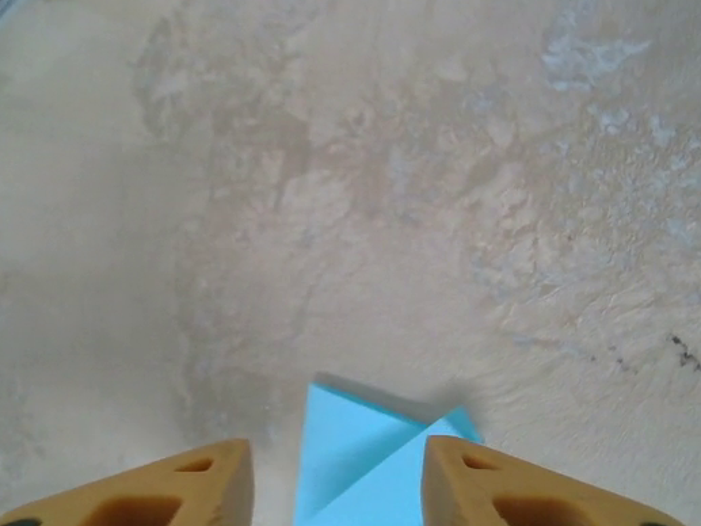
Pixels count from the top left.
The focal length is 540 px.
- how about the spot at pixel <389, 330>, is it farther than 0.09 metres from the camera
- yes
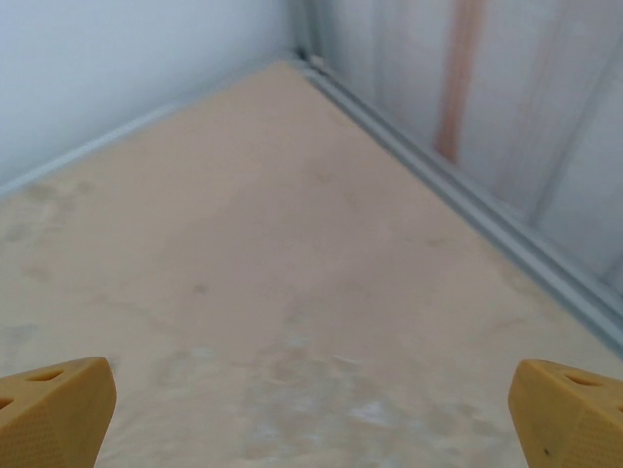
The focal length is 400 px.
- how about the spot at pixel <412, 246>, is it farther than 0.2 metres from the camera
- yes
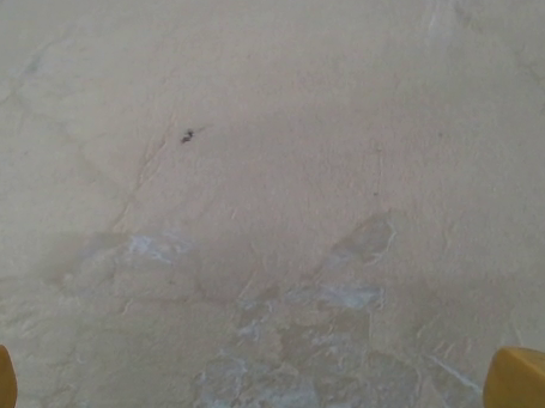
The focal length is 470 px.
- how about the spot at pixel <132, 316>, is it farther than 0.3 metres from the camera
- no
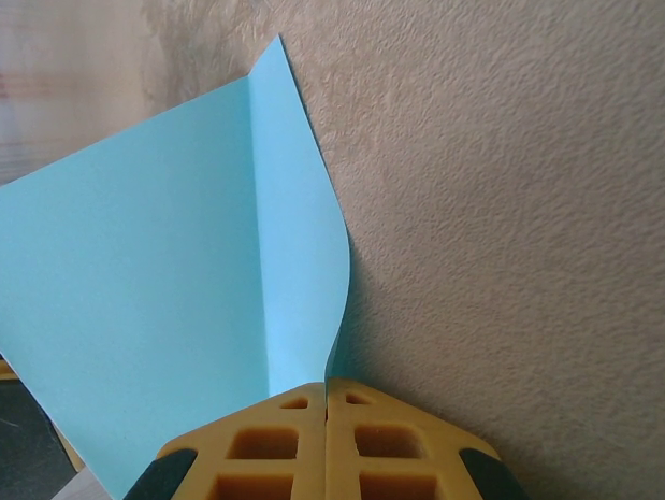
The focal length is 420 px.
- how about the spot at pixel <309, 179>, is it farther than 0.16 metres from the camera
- no
